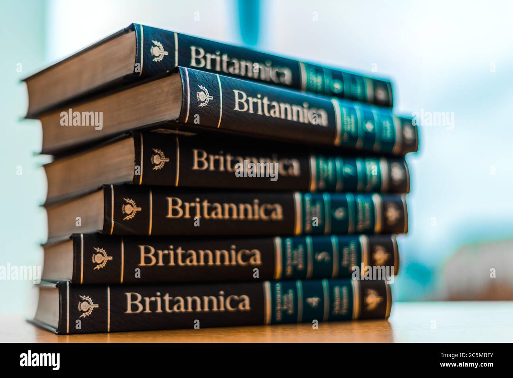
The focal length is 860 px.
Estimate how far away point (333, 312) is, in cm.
75.9
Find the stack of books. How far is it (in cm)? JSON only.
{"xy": [216, 187], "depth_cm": 72.5}
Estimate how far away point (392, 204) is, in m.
0.818
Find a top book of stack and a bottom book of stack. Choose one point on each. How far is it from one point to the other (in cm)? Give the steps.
Top book of stack: at (186, 51), depth ≈ 70.8 cm
Bottom book of stack: at (206, 304), depth ≈ 70.5 cm
Difference in the image plane ≈ 20.7 cm
Depth difference = 70.8 - 70.5 = 0.3 cm
Straight-line distance = sqrt(difference in the image plane^2 + depth difference^2) = sqrt(20.7^2 + 0.3^2) = 20.7 cm
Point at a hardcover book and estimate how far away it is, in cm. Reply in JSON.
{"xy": [229, 116], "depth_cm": 68.6}
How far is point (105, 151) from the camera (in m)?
0.711
